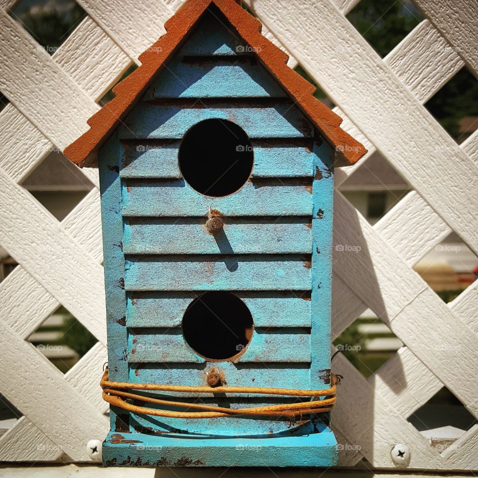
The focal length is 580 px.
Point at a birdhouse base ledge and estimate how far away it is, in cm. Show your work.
Position in the image: (220, 450)
Edges: (102, 450), (335, 450)
Size in the image = 335 - 102 = 233 px
True size ~ 11.9 cm
Depth = focal length * true size / size in the image = 580 * 11.9 / 233 = 29.6 cm
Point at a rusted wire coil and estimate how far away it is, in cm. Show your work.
Position in the image: (215, 412)
Edges: (103, 398), (334, 402)
Size in the image = sqrt((334 - 103)**2 + (402 - 398)**2) = 231 px
True size ~ 11.8 cm
Depth = focal length * true size / size in the image = 580 * 11.8 / 231 = 29.6 cm
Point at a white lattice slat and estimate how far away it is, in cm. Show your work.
Position in the image: (372, 427)
Edges: (332, 364), (420, 467)
Size in the image = sqrt((420 - 332)**2 + (467 - 364)**2) = 135 px
True size ~ 9.0 cm
Depth = focal length * true size / size in the image = 580 * 9.0 / 135 = 38.7 cm
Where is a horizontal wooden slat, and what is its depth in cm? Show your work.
Position in the image: (195, 113)
Edges: (124, 121), (306, 119)
Size in the image = sqrt((306 - 124)**2 + (121 - 119)**2) = 182 px
True size ~ 9.2 cm
Depth = focal length * true size / size in the image = 580 * 9.2 / 182 = 29.3 cm
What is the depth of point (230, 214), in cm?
29.3
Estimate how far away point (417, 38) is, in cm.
36.5
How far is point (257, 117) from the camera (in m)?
0.291
